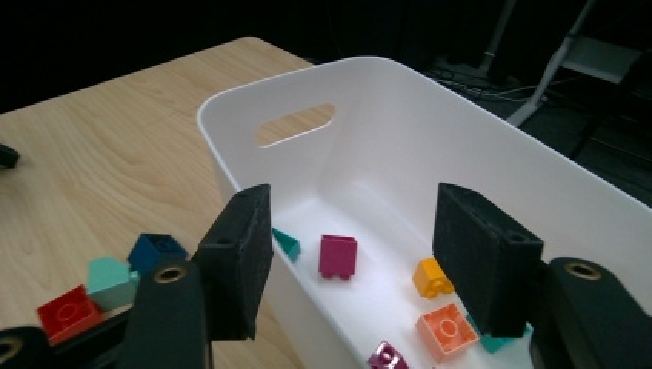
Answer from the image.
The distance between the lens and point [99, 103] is 48 cm.
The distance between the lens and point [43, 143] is 41 cm.
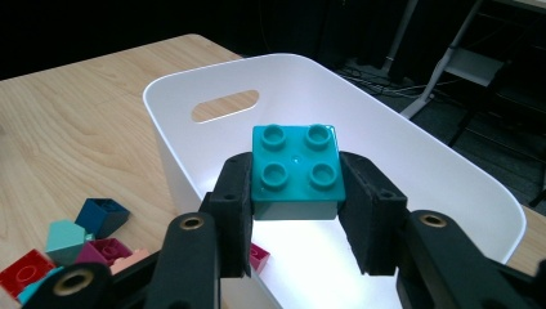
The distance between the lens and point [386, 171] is 27 cm.
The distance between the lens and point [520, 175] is 148 cm.
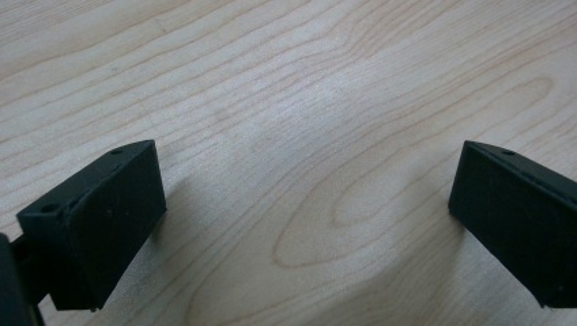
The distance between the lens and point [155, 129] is 10 cm.
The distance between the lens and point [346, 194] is 10 cm.
